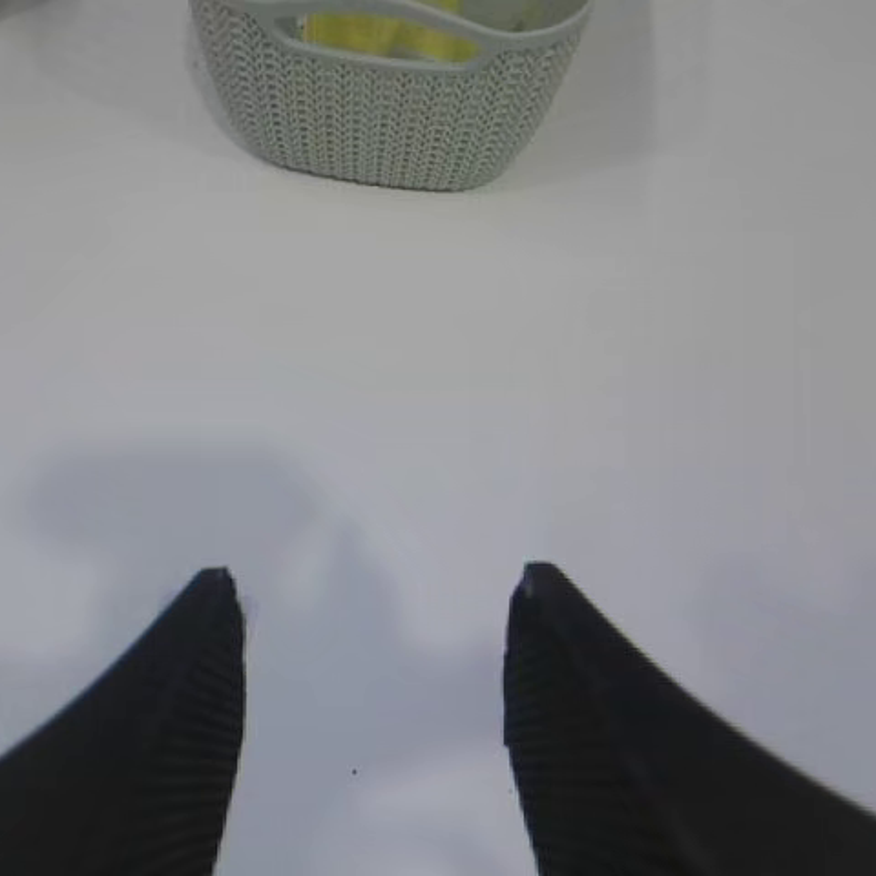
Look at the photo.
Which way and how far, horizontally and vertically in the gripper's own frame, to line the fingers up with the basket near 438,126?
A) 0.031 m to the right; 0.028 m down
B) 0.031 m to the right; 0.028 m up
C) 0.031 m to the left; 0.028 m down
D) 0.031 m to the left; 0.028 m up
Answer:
B
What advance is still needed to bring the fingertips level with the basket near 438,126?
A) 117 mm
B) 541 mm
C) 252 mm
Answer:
C
